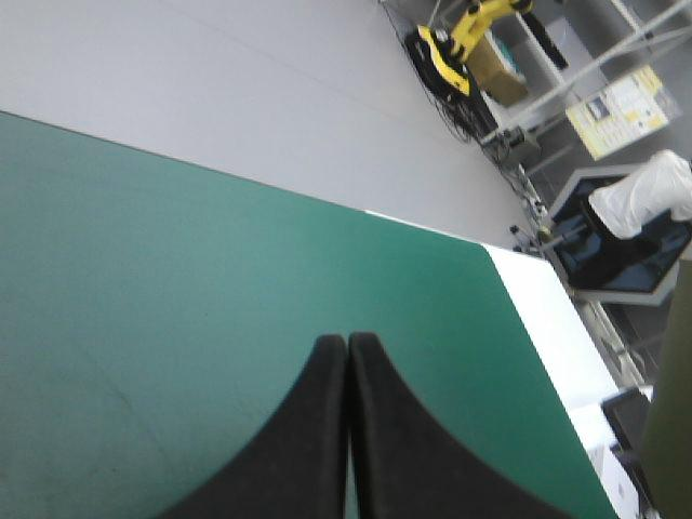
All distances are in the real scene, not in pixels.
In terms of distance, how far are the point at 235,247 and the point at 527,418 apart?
1.805ft

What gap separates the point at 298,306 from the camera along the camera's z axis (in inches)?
23.70

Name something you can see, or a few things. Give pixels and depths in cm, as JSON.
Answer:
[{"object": "teal-green cover", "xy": [348, 287], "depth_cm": 68.9}]

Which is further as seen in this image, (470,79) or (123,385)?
(470,79)

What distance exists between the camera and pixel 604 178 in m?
3.83

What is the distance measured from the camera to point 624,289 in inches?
141.95

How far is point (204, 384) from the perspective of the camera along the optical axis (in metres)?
0.46

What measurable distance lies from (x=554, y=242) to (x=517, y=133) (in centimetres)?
114.1

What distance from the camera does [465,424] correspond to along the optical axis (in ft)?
2.32

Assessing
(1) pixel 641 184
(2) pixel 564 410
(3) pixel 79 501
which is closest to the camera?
(3) pixel 79 501

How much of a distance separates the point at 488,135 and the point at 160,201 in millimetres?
4547

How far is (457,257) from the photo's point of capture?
983mm

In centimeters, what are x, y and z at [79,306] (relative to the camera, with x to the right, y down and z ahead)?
(-20.4, 5.7, 42.0)

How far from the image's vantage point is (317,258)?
67.5 centimetres

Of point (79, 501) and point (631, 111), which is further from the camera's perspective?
point (631, 111)

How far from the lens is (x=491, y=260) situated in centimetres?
109.9

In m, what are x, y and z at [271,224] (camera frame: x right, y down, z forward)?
(-0.085, -0.011, 0.650)

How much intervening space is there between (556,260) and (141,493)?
403.6 cm
